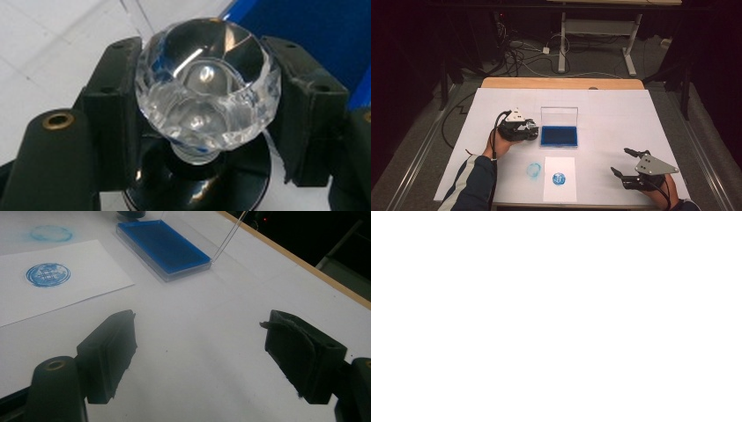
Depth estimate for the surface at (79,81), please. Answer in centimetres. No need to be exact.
18 centimetres from the camera.
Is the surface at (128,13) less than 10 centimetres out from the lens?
No
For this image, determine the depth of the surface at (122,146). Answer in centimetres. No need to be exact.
Roughly 8 centimetres from the viewpoint.
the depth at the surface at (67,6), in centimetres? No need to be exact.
The surface at (67,6) sits about 21 centimetres away.
